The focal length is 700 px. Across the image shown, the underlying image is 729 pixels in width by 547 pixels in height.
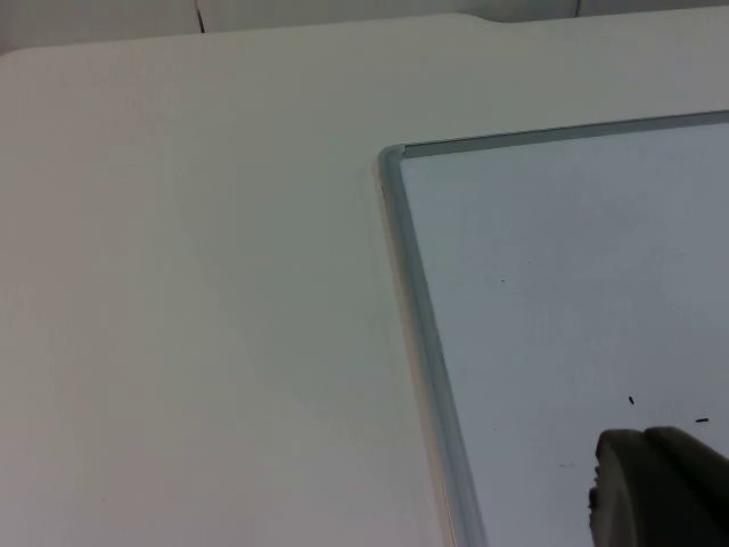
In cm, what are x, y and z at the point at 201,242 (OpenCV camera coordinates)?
(-12.5, -3.3, 52.0)

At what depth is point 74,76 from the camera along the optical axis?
66.0cm

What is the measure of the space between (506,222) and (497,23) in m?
0.29

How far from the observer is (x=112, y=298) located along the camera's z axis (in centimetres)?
48.4

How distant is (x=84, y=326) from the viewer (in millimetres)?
468

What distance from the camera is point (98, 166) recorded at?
574 mm

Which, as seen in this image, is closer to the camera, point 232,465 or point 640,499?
point 640,499

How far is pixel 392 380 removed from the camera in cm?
44.1

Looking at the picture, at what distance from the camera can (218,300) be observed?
0.48 metres

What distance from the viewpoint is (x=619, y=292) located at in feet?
1.59

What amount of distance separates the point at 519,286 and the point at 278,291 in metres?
0.17

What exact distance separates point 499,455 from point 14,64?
584 mm

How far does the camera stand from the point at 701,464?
0.10 meters

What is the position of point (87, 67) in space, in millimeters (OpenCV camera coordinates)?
(-267, -207, 669)

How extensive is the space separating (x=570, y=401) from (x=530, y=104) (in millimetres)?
311

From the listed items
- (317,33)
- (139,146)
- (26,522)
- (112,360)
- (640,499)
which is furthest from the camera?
(317,33)

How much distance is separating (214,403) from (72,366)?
0.10 metres

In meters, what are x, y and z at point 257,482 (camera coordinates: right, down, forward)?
(-0.063, 0.111, 0.397)

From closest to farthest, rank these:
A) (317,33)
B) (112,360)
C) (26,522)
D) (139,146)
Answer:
(26,522) → (112,360) → (139,146) → (317,33)

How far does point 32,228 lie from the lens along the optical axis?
0.53 metres

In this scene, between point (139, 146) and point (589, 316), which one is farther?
point (139, 146)

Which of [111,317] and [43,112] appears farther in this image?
[43,112]
